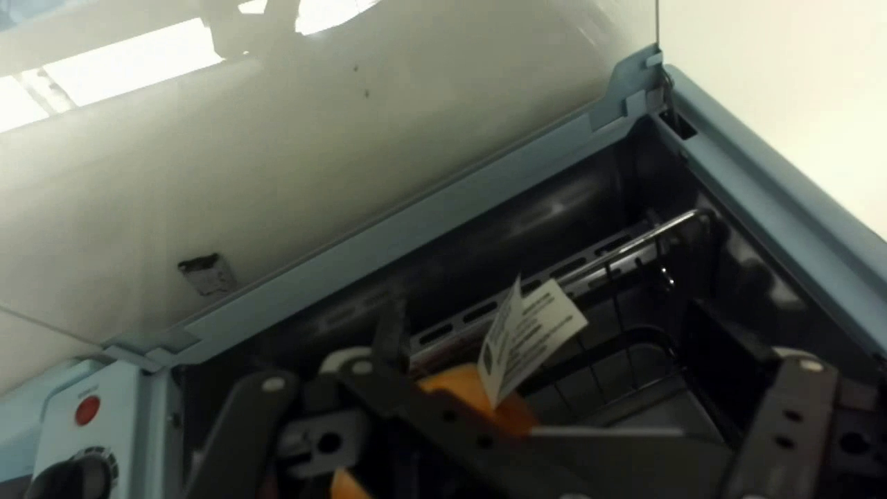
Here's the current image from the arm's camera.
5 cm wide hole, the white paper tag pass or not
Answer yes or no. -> yes
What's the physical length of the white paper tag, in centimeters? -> Approximately 4.1 cm.
